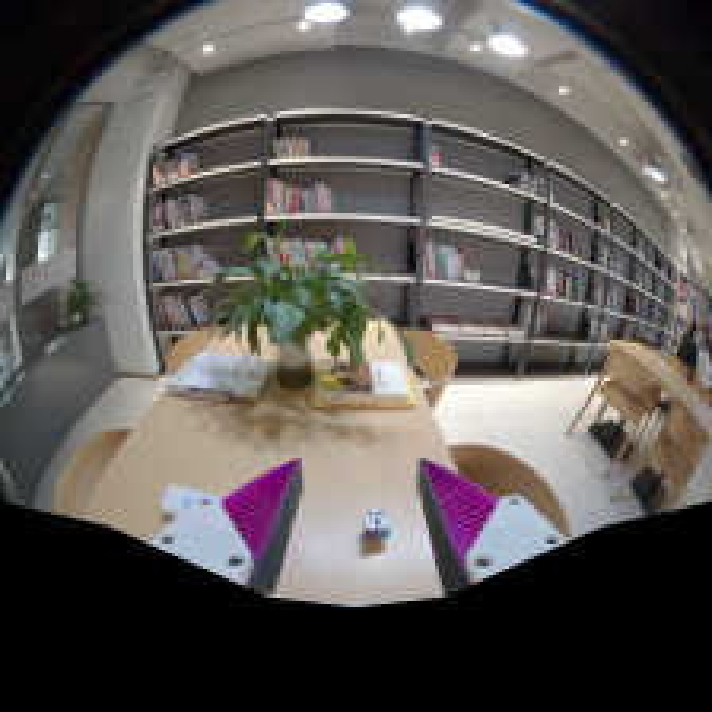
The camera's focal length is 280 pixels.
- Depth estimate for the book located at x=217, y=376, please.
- It's roughly 63.3 centimetres from the lens.
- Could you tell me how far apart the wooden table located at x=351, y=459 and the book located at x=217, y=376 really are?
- Somewhere around 39.7 centimetres.
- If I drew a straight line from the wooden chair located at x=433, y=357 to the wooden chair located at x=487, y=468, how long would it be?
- Close to 58.6 centimetres.
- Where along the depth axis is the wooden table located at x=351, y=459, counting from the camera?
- The depth is 46.6 centimetres.
